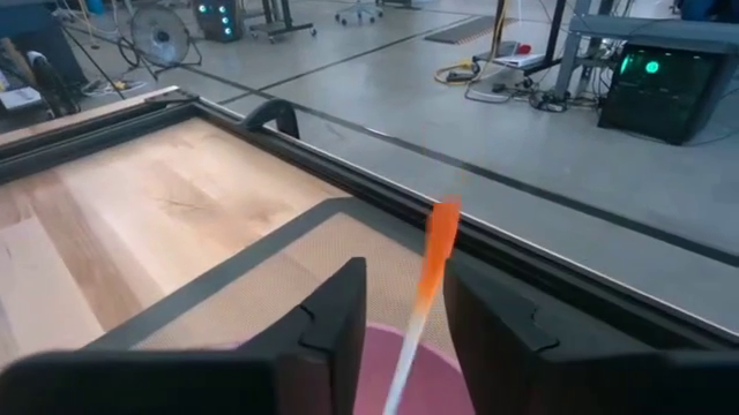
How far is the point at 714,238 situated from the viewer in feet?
4.803

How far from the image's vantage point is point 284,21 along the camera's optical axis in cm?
452.0

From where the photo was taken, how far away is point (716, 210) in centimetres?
159.6

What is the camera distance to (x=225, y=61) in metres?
3.801

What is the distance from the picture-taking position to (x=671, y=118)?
203.0 centimetres

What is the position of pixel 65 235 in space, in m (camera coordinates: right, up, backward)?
(-0.285, -0.024, -0.349)

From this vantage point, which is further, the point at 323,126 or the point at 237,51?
the point at 237,51

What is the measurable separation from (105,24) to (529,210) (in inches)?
204.86

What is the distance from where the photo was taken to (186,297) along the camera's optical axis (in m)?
0.281

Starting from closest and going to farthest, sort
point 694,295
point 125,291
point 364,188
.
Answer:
1. point 125,291
2. point 364,188
3. point 694,295

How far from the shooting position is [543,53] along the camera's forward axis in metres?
2.909

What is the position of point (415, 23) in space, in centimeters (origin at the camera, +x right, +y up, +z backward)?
(56.2, 233.7, -470.0)

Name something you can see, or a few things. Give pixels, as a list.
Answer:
- orange handle (439, 235)

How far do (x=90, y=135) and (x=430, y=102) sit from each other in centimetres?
243.2

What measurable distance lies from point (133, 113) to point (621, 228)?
170.2cm

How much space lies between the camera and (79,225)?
362 millimetres

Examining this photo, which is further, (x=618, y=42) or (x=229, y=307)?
(x=618, y=42)

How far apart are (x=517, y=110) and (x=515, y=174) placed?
0.822 m
